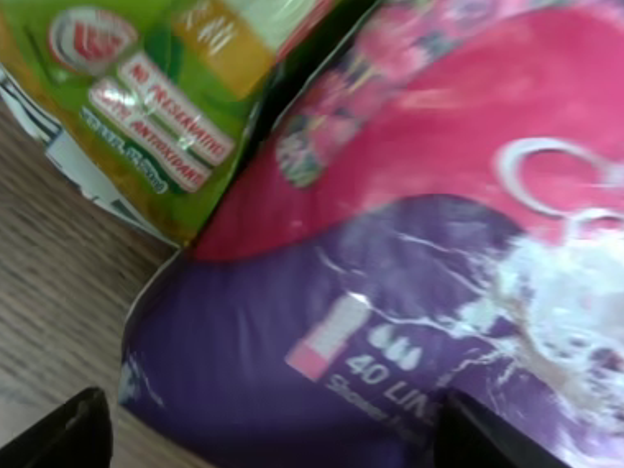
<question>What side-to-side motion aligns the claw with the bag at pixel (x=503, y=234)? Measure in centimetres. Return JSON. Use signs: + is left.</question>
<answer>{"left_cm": -3.7}</answer>
